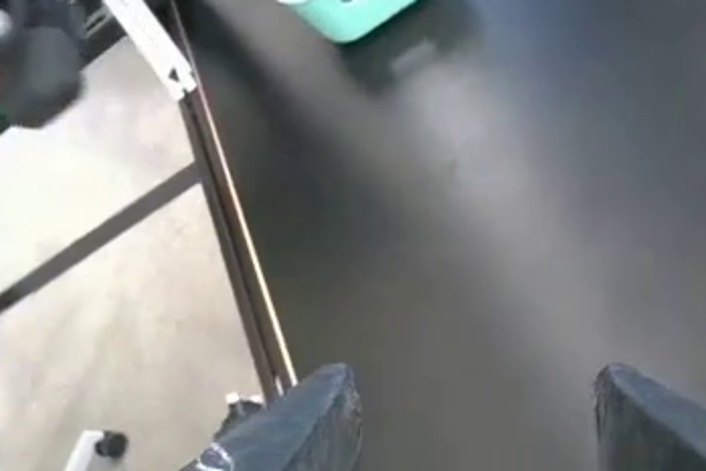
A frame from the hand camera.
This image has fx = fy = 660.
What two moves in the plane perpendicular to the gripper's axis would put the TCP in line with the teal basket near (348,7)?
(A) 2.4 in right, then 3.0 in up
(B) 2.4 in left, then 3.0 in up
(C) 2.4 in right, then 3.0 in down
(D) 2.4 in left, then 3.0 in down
(B) 2.4 in left, then 3.0 in up
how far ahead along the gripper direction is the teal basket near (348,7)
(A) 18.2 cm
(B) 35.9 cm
(B) 35.9 cm
